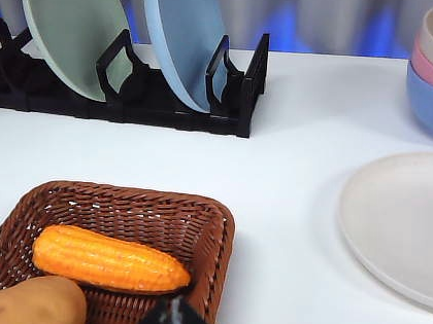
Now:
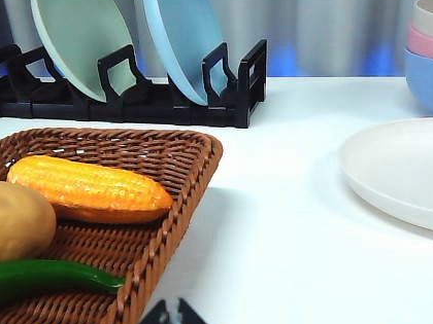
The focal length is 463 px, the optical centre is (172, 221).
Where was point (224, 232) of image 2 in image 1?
[233, 292]
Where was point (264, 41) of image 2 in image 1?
[266, 37]
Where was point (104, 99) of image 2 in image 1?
[103, 99]
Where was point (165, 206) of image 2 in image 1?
[183, 284]
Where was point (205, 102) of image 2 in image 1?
[207, 110]
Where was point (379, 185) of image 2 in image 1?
[373, 235]
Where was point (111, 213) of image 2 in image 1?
[135, 291]
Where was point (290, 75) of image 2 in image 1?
[289, 49]
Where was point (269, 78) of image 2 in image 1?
[268, 53]
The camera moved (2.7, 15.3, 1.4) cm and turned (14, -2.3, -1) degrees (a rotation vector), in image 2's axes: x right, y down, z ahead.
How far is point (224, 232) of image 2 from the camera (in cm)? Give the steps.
Same point in image 1: (233, 292)
Lens distortion: small
With the camera's turn undone = (233, 292) rotated by (-14, 2.3, 1) degrees = (255, 417)
Shift in y = 417 - 232 = 185 px
Pixels from centre = 417 - 221 = 196 px
Depth = (focal length · move down - pixels from centre · move ahead) / shift = (463 · 15.3 - 196 · 1.4) / 185 = (7083.9 - 274.4) / 185 = 6809.5 / 185 = 36.8 cm
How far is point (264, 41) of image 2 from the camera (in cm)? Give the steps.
Same point in image 1: (266, 37)
Lens distortion: small
With the camera's turn undone = (266, 37) rotated by (-14, 2.3, 1) degrees = (281, 159)
Shift in y = 159 - 41 = 118 px
Pixels from centre = 159 - 221 = -62 px
Depth = (focal length · move down - pixels from centre · move ahead) / shift = (463 · 15.3 - (-62) · 1.4) / 118 = (7083.9 - (-86.8)) / 118 = 7170.7 / 118 = 60.8 cm
